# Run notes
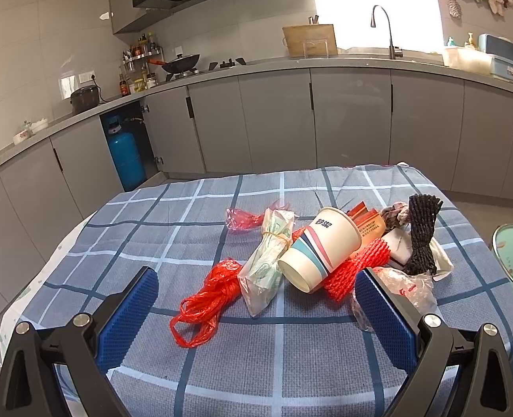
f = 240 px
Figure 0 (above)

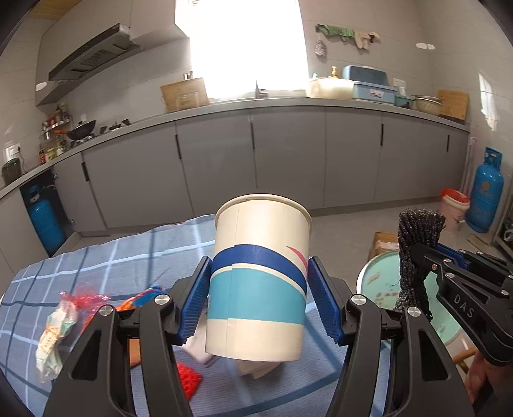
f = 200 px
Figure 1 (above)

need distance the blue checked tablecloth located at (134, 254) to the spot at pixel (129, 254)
1.5 cm

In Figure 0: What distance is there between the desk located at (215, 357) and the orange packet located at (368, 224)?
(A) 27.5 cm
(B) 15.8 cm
A

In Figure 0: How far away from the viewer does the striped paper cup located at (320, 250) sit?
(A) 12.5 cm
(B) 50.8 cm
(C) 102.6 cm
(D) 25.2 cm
D

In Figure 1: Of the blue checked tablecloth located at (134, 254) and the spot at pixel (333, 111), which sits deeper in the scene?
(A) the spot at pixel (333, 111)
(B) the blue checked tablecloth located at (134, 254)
A

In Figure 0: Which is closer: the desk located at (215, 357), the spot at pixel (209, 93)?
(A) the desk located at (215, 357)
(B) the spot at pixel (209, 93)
A

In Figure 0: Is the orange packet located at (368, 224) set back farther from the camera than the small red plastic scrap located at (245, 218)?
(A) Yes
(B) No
B

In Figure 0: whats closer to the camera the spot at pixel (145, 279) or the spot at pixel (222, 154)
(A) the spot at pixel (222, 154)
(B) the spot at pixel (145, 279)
B

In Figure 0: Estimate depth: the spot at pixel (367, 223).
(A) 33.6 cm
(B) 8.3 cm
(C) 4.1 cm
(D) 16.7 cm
A

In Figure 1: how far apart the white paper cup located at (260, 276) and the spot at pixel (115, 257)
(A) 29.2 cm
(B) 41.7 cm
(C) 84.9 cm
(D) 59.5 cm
B

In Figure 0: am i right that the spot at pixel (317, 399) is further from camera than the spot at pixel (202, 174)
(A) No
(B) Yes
A

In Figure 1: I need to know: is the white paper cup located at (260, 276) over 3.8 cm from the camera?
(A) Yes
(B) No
A

